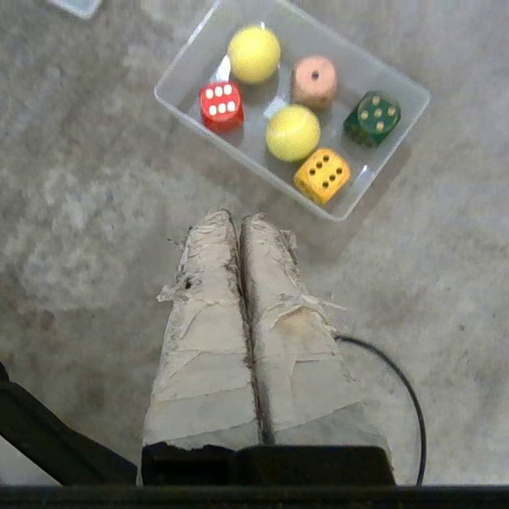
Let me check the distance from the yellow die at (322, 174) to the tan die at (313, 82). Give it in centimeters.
10.8
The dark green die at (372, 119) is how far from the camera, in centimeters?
51.5
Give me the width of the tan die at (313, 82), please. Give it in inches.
2.0
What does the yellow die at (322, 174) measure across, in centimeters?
5.8
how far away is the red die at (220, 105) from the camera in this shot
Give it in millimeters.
528
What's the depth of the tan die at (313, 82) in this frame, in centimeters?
52.1
